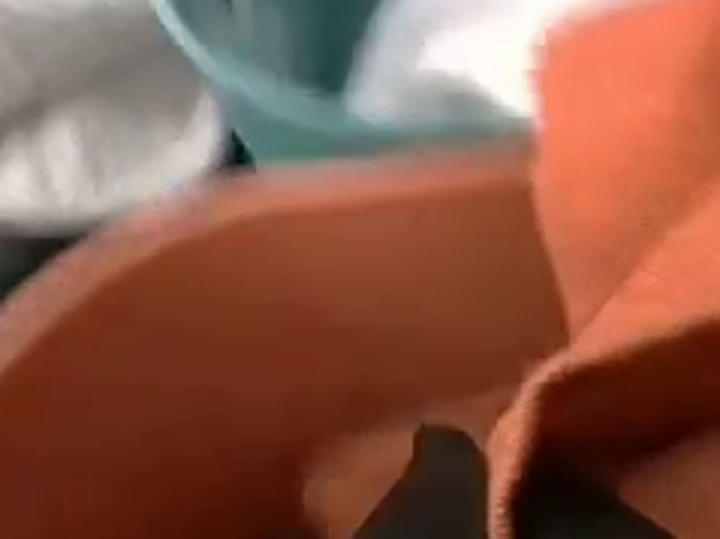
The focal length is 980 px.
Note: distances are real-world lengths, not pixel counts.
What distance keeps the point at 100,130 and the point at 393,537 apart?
19.5 cm

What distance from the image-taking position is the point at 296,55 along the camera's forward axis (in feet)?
0.82

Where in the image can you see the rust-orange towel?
(573, 435)

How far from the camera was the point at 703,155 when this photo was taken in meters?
0.10

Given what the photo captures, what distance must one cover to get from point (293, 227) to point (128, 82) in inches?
6.05

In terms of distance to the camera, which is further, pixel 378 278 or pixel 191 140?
pixel 191 140

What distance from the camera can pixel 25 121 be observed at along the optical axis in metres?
0.24

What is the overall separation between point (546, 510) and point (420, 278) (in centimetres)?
4.9

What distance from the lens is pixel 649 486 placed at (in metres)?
0.10

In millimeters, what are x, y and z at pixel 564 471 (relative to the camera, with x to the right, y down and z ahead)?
(19, 19, 90)

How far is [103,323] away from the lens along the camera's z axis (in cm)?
11.9

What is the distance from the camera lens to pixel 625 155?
10.3 cm

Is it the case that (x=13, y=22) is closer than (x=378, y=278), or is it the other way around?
(x=378, y=278)

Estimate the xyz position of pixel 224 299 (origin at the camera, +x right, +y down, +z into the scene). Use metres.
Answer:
(-0.017, 0.004, 0.125)

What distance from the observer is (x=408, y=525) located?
0.08 m

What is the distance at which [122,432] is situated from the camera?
0.13 metres
